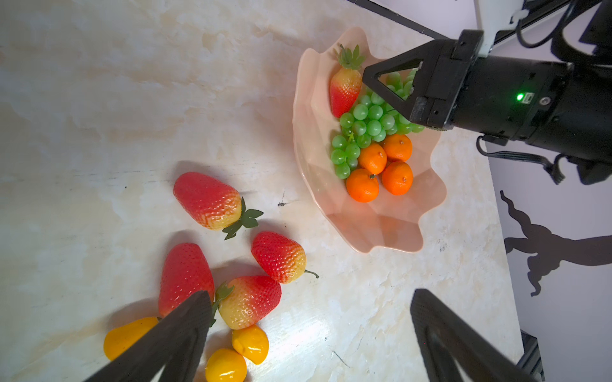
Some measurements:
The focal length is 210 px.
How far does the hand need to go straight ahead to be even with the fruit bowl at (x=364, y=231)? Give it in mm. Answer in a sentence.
The axial distance from the jaws to the fruit bowl at (x=364, y=231) is 133 millimetres.
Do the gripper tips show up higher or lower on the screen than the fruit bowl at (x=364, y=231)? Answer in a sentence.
In the photo, the gripper tips appear lower than the fruit bowl at (x=364, y=231).
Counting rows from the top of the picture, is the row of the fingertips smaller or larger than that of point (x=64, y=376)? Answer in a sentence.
The row number is smaller for the fingertips.
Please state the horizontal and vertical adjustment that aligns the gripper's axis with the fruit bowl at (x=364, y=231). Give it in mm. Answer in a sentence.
The alignment correction needed for the fruit bowl at (x=364, y=231) in the gripper's frame is 65 millimetres right and 69 millimetres down.
